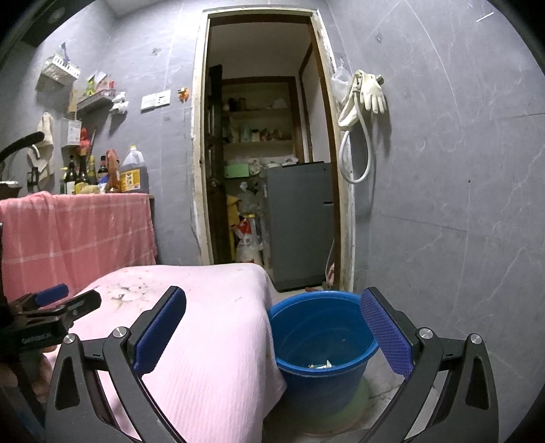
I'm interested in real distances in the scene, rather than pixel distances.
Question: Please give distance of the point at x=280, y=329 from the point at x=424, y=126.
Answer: Around 77.6cm.

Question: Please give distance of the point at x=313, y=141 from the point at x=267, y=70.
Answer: Around 105.1cm.

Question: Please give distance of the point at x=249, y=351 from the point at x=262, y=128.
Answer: Around 227.1cm.

